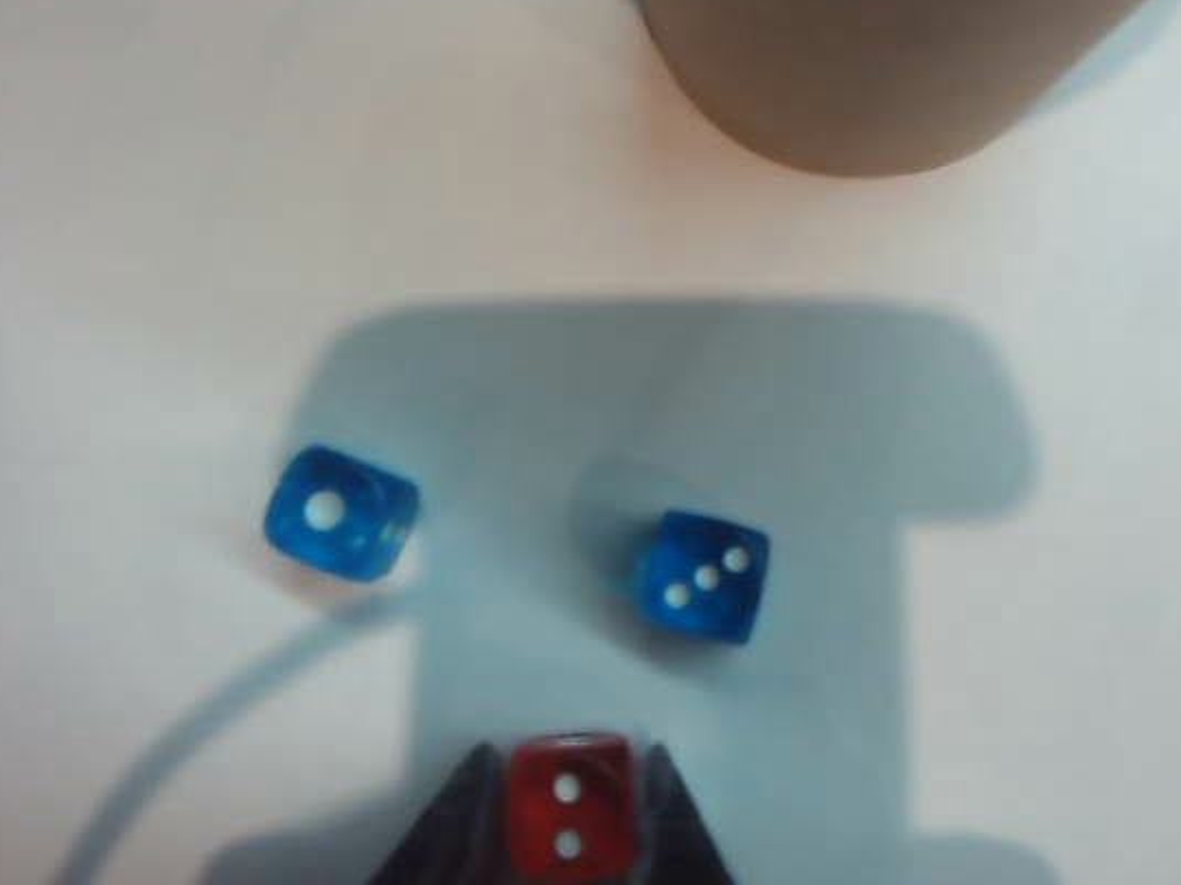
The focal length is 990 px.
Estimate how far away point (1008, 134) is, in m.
0.122
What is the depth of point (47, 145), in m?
0.124
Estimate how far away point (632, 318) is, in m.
0.118
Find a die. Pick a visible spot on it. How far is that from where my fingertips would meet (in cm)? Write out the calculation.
Where the fingertips would meet: pixel (570, 744), depth ≈ 9.6 cm
Die: pixel (340, 513), depth ≈ 10.2 cm
Forward = object depth − fingertip depth = 10.2 − 9.6 = 0.6 cm
Right of the fingertips ≈ -2.4 cm
Down from the fingertips ≈ -2.1 cm
Straight-line distance = √(forward² + right² + down²) = √(0.6² + (-2.4)² + (-2.1)²) = 3.2 cm
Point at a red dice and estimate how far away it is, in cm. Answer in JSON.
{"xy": [570, 787], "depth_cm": 9.9}
